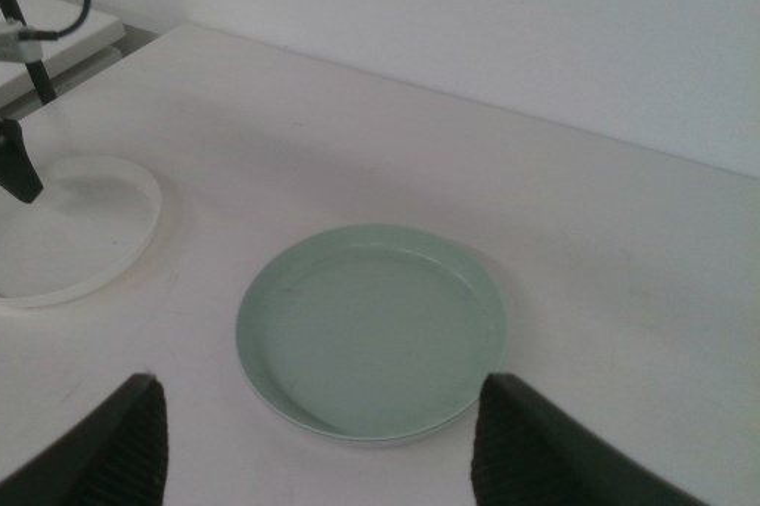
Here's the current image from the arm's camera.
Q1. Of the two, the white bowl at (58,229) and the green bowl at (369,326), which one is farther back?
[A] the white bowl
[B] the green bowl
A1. [A]

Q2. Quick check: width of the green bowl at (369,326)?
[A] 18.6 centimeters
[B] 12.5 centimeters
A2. [A]

